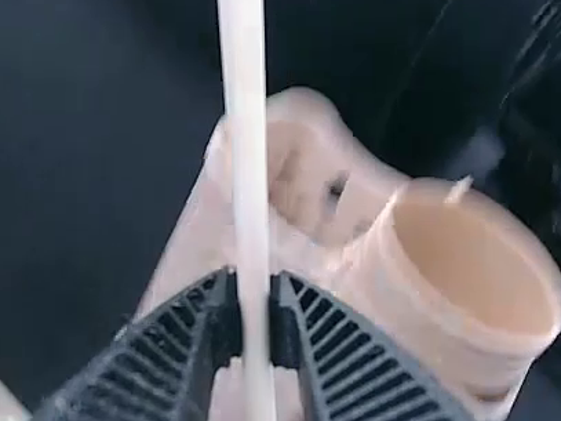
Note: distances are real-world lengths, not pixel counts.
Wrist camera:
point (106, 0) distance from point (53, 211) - 27.6 cm
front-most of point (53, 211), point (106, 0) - Point (53, 211)
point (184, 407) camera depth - 9.5 cm
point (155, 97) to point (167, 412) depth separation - 42.0 cm
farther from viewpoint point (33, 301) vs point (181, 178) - Point (181, 178)
